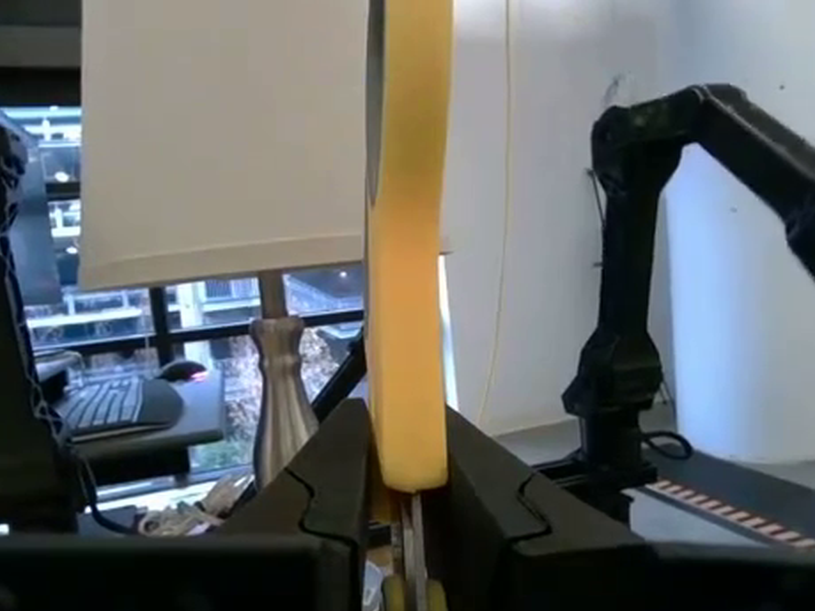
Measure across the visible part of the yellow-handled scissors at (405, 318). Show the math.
Actual span ≈ 1.1 cm
Opposite edges: (368, 318), (439, 318)
Apparent span = 439 - 368 = 71 px
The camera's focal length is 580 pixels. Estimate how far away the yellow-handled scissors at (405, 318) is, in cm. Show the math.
Depth = focal length × actual span / apparent span = 580 × 1.1 / 71 = 9.0 cm
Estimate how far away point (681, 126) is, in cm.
51.5
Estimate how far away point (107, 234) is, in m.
0.332
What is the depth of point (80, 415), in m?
0.917
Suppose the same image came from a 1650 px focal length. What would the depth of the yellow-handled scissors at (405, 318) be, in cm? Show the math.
Depth = focal length × actual span / apparent span = 1650 × 1.1 / 71 = 25.6 cm
